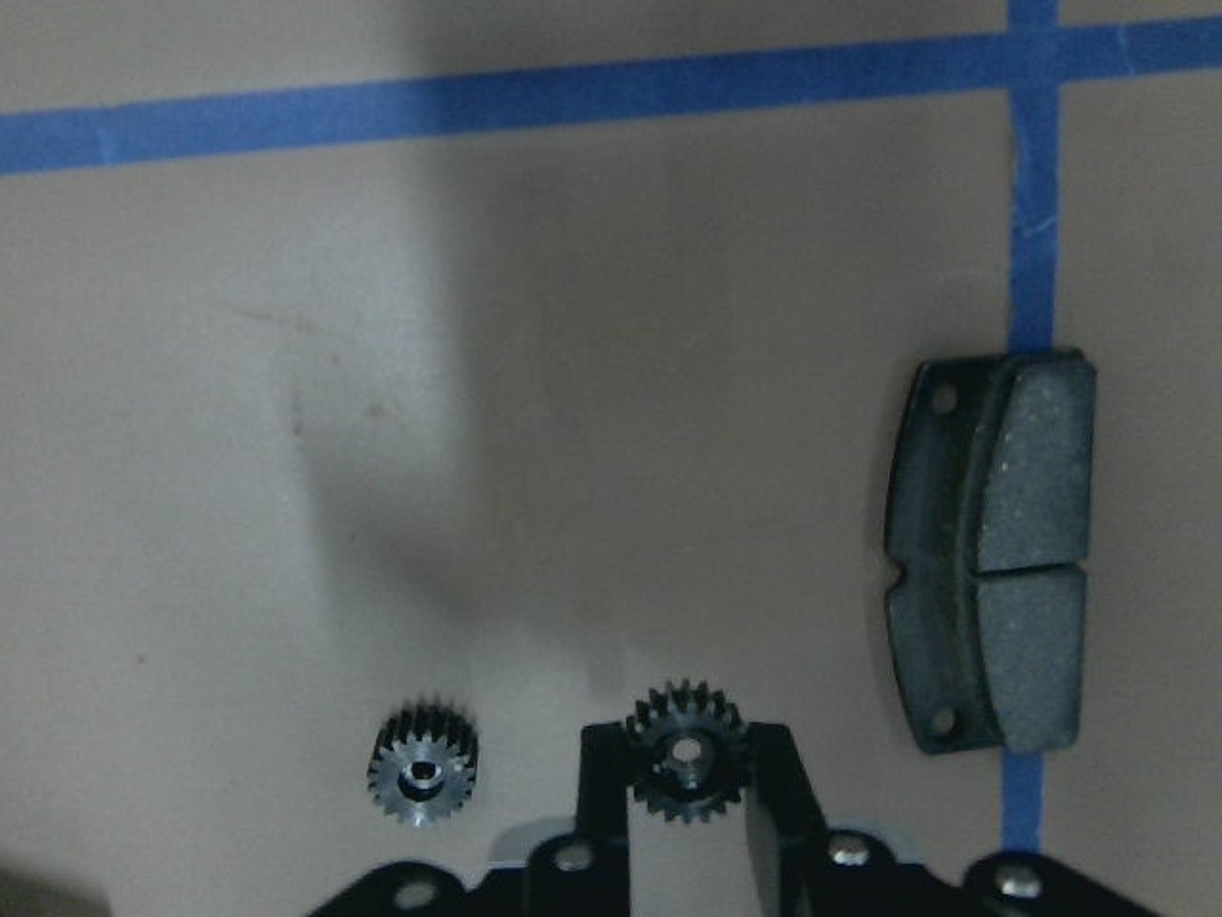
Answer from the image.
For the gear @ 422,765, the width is 21 mm.
